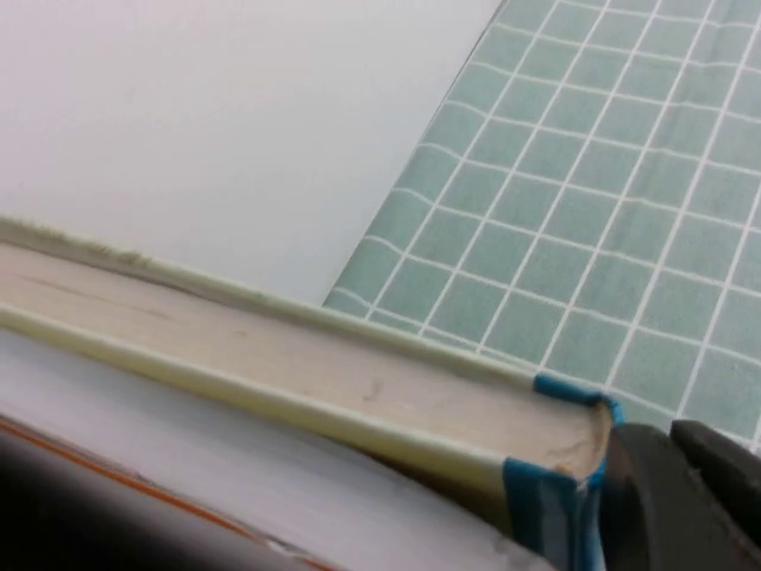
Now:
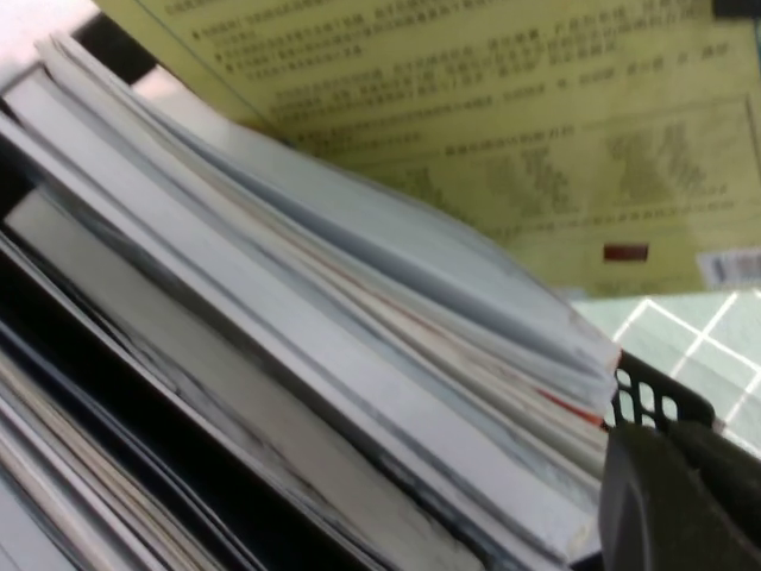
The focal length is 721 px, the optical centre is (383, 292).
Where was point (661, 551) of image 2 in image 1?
on the gripper
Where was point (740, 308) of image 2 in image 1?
hidden
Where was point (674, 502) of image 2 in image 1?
on the gripper
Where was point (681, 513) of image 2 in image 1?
on the gripper
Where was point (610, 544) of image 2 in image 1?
on the gripper
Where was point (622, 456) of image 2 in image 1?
on the gripper
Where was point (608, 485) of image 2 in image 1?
on the gripper
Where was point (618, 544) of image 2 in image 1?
on the gripper
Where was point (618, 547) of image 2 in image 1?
on the gripper
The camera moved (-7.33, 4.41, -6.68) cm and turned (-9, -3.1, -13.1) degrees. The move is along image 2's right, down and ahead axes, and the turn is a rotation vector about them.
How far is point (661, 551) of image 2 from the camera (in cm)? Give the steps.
In image 1: it moves with the camera, so can't triangulate
Depth by eye ≈ 7.6 cm
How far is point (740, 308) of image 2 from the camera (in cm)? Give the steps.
In image 1: hidden, so can't triangulate
Depth by eye ≈ 48.7 cm
